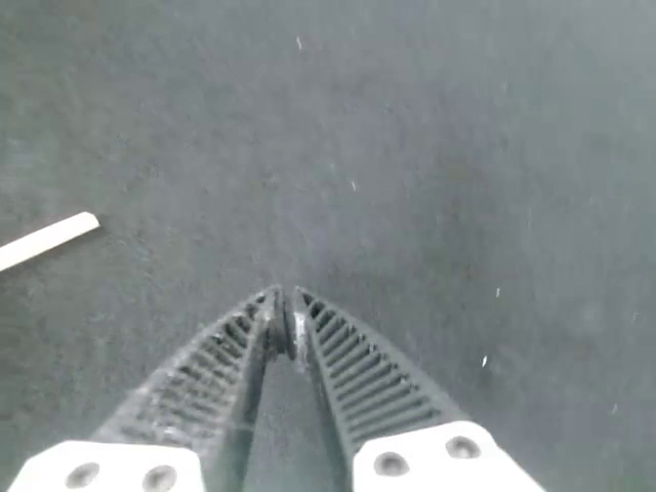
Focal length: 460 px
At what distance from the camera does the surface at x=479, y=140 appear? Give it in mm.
203
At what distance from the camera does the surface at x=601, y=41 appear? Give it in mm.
239
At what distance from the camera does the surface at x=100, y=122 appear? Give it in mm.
169
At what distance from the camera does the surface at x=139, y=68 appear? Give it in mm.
180
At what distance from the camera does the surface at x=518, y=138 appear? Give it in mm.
208
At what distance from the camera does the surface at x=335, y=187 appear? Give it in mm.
181
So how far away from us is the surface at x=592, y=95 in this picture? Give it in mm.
225
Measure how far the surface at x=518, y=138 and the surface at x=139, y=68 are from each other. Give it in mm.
161
